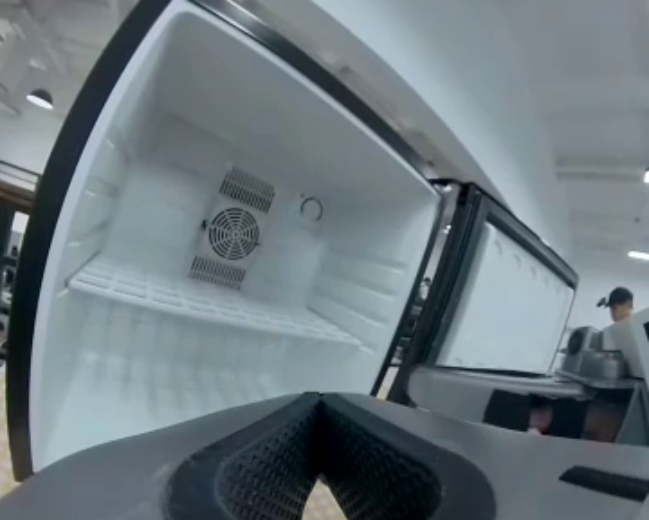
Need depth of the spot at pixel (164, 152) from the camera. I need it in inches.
Approx. 13.1 inches.
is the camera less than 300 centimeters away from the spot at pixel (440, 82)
Yes.
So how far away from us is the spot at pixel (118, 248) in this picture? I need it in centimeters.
Approx. 31.8 centimeters.
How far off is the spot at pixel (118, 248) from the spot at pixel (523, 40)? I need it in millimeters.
Approx. 3491 millimeters.
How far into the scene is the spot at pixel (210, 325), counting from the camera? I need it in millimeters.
Approx. 424 millimeters.
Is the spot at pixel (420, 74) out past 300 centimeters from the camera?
No.
